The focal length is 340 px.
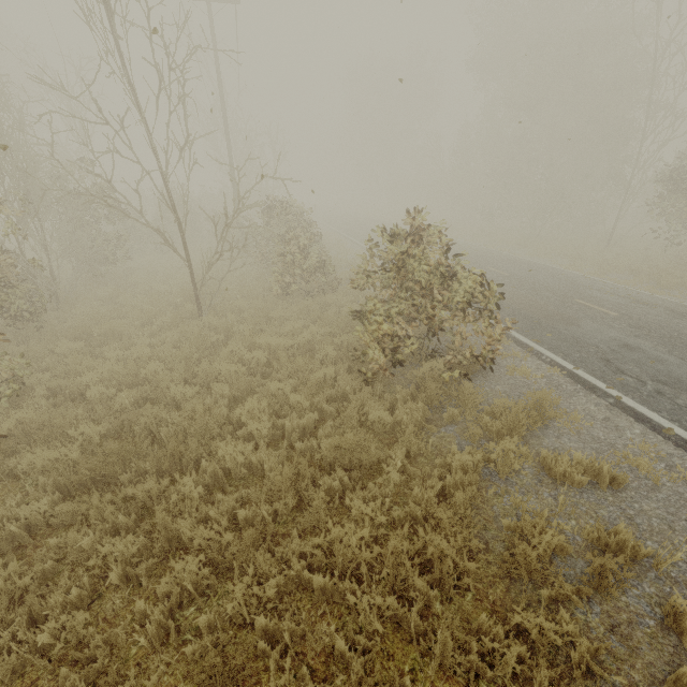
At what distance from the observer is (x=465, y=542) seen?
3809mm

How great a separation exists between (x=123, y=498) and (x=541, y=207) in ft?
88.1

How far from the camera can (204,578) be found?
144 inches

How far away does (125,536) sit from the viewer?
412 cm

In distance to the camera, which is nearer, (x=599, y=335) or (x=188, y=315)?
(x=599, y=335)

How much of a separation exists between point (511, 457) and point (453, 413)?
145 centimetres

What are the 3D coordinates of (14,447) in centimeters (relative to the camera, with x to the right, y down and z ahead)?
(-530, 167, 554)

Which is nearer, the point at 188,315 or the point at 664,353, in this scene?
the point at 664,353

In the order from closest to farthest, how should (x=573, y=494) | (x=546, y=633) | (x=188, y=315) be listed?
(x=546, y=633)
(x=573, y=494)
(x=188, y=315)

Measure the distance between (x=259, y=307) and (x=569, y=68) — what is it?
26.9 meters

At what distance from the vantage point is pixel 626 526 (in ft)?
13.8

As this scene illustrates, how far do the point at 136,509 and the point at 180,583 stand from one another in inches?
51.7

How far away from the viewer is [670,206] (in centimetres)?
1483

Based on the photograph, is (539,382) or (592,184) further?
(592,184)

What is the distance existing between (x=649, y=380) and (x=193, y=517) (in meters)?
8.55

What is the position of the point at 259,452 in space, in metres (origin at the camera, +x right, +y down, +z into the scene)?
(-1.30, 1.69, 5.32)

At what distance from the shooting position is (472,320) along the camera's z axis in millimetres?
6828

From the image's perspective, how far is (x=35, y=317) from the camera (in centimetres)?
913

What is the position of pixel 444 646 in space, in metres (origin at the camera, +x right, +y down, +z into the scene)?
(0.92, 2.74, 3.10)

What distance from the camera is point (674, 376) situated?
701 cm

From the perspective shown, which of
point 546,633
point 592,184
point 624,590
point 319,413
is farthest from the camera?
point 592,184

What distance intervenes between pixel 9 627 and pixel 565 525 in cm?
601
